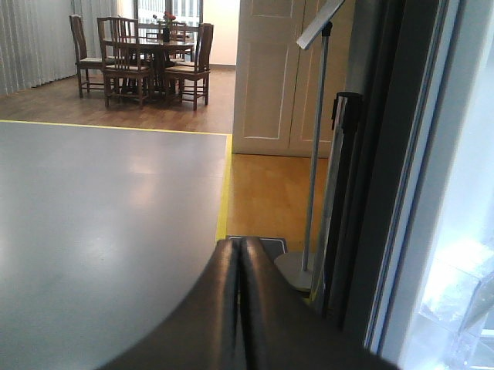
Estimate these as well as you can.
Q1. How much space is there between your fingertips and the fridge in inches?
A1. 17.3

